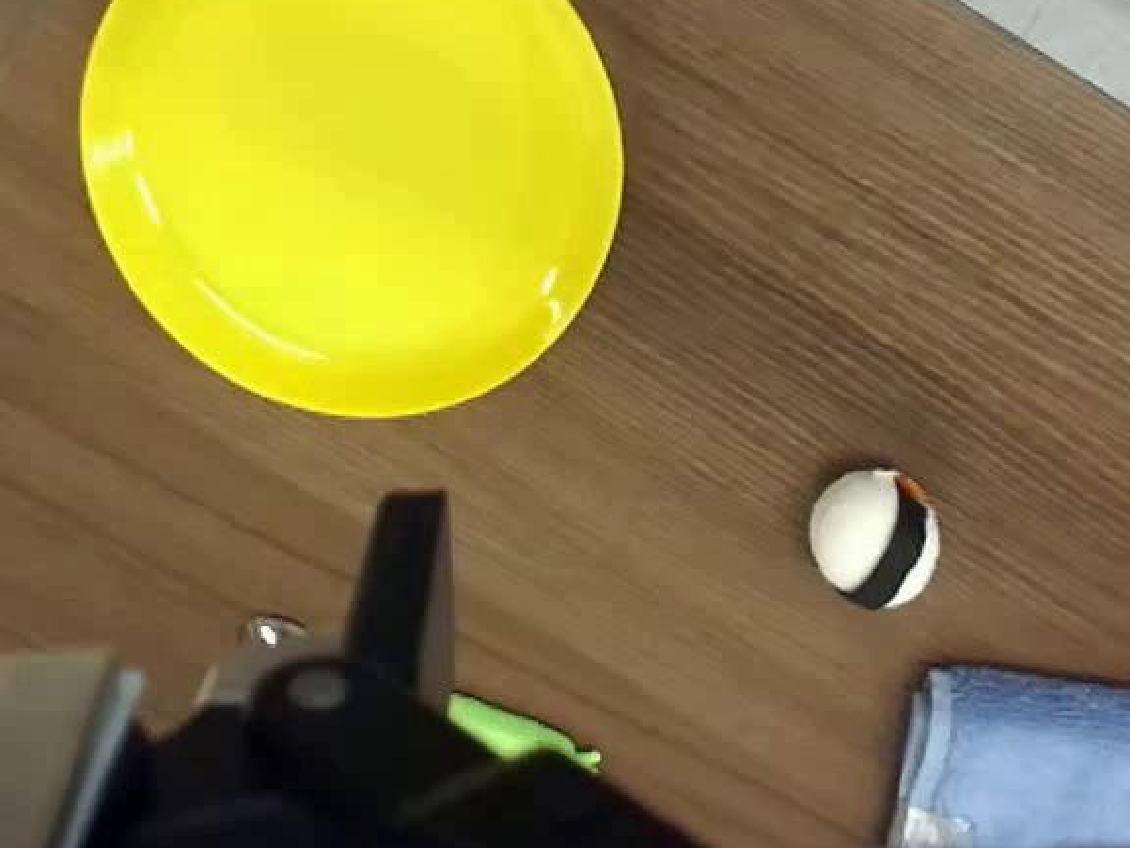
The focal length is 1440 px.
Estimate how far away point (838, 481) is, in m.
0.515
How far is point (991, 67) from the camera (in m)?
0.473
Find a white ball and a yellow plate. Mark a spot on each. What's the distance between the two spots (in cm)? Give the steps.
White ball: pixel (872, 529), depth ~ 50.1 cm
Yellow plate: pixel (348, 97), depth ~ 49.8 cm
Difference across the image ~ 23.6 cm
Depth difference = 50.1 - 49.8 = 0.3 cm
Distance = sqrt(difference across the image**2 + depth difference**2) = sqrt(23.6**2 + 0.3**2) = 23.6 cm
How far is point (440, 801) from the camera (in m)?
0.094
